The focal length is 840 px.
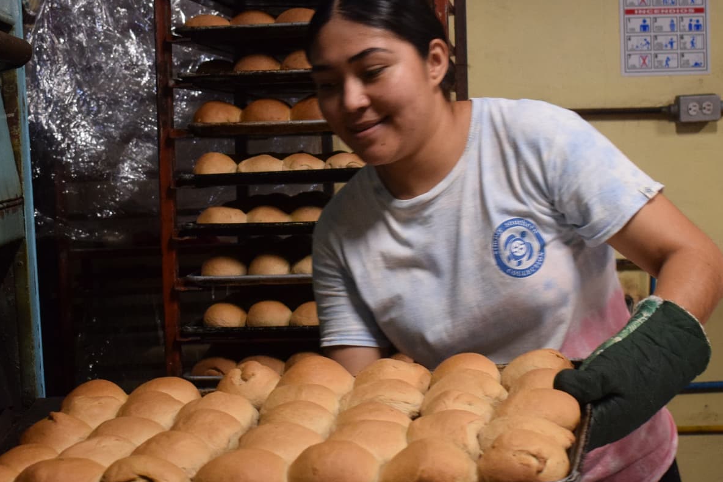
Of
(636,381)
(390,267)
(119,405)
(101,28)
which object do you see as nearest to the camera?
(636,381)

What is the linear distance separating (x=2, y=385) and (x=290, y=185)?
170 cm

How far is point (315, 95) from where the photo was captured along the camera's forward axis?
2.59 meters

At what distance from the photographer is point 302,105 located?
2.61 metres

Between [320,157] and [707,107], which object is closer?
[320,157]

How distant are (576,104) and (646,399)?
2291 mm

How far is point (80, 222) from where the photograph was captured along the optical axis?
10.4 ft

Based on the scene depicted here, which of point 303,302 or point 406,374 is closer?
point 406,374

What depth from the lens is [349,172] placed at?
254 centimetres

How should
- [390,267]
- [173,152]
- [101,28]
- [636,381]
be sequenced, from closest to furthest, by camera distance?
1. [636,381]
2. [390,267]
3. [173,152]
4. [101,28]

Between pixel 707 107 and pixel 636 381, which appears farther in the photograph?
pixel 707 107

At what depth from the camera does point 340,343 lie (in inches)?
70.2

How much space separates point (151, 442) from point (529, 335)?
77 centimetres

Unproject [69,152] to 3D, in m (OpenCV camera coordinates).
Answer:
(-1.10, -0.34, 3.16)

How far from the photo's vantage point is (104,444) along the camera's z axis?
1199 millimetres

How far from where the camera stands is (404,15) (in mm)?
1577

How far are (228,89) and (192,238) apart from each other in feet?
1.60

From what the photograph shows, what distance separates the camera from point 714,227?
11.0 ft

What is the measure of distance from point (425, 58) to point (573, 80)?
1845mm

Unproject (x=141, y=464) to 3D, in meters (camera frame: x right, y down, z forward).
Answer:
(-0.28, 0.29, 1.10)

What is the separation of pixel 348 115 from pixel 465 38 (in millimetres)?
1619

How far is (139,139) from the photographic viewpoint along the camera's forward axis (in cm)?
319

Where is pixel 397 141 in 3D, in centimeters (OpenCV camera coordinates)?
(7, -18, 156)
